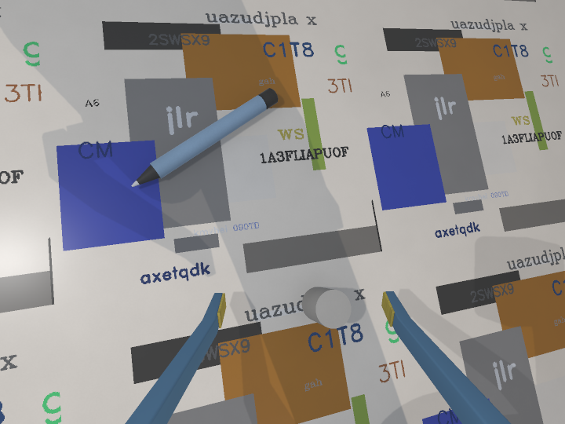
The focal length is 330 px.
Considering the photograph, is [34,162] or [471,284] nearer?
[34,162]

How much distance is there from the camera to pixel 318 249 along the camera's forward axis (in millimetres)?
219

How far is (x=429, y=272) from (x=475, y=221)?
5.8 cm

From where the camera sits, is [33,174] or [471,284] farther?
[471,284]

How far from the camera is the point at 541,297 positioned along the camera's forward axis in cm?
25.3

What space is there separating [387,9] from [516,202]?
0.604 ft

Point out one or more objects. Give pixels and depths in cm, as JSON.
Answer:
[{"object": "pen", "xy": [208, 137], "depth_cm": 20.3}, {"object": "cap", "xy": [326, 307], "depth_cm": 18.6}]

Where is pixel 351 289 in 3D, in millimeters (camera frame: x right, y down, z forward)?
(46, 51, 220)

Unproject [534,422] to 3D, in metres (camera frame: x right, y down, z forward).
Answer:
(0.179, 0.149, 0.235)

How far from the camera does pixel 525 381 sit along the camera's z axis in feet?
0.781

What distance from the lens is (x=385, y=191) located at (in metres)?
0.237

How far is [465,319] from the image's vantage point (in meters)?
0.235

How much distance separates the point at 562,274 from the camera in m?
0.261

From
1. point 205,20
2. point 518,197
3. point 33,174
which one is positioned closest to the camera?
point 33,174

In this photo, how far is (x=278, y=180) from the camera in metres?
0.220

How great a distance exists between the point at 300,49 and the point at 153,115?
114mm

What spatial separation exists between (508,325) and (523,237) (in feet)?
0.226

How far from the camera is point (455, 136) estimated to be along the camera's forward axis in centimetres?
25.9
